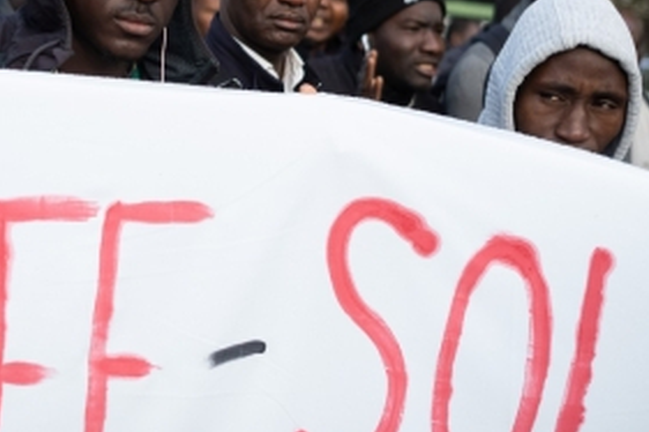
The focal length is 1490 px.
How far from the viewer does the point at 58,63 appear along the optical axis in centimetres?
282

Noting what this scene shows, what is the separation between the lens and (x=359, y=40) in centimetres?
555

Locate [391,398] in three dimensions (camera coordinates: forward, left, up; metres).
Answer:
(2.42, -0.11, -0.29)

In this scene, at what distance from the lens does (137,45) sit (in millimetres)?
2868

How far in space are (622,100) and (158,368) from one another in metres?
1.40

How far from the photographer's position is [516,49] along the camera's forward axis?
3.36 metres

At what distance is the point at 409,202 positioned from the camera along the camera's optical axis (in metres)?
2.47

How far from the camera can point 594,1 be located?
333 centimetres

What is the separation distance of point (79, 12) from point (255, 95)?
0.59 metres

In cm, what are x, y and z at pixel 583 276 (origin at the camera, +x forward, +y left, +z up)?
(253, -44, -10)

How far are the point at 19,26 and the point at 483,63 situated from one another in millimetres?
2317

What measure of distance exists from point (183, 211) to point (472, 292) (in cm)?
50

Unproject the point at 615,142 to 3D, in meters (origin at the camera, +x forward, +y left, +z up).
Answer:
(3.33, -0.65, 0.17)

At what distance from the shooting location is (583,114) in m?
3.24

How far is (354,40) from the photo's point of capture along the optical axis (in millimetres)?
5507

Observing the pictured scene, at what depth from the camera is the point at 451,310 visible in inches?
97.0

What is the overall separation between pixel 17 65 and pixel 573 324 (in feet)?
3.71
